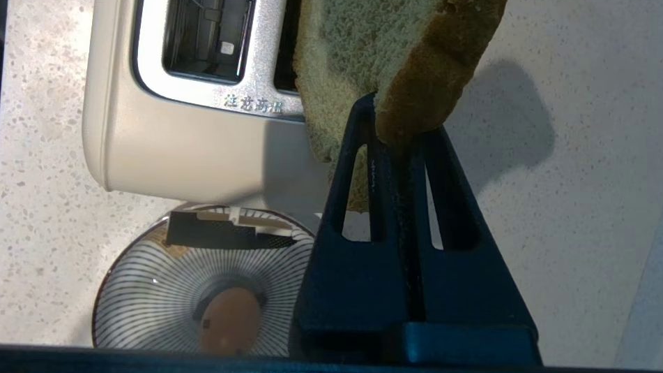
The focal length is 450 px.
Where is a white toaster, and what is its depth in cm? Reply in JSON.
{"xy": [178, 151], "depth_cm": 17.3}
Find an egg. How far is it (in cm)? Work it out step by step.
Position in the image: (231, 321)
Edge pixels: (201, 321), (261, 321)
Size in pixels = 261 - 201 = 60 px
Actual size ~ 4.3 cm
Depth = focal length * actual size / size in pixels = 450 * 4.3 / 60 = 32.2 cm
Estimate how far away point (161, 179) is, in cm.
17.7
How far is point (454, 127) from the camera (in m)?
0.387
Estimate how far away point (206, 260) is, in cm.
34.5
